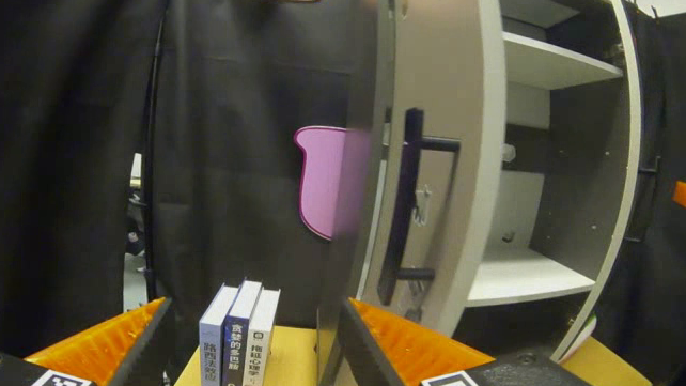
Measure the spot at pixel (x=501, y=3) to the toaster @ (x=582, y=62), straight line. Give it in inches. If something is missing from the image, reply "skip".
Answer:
skip
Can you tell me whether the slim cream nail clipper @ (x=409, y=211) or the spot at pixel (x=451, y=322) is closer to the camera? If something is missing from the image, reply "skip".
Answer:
skip
